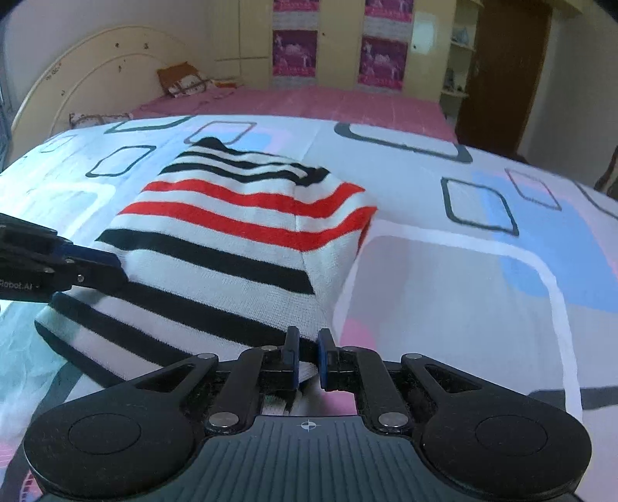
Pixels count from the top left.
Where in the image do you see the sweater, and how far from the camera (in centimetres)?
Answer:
[232, 232], 21.8 centimeters
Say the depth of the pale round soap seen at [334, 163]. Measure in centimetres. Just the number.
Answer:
no pale round soap in view
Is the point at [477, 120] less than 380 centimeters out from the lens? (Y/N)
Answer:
Y
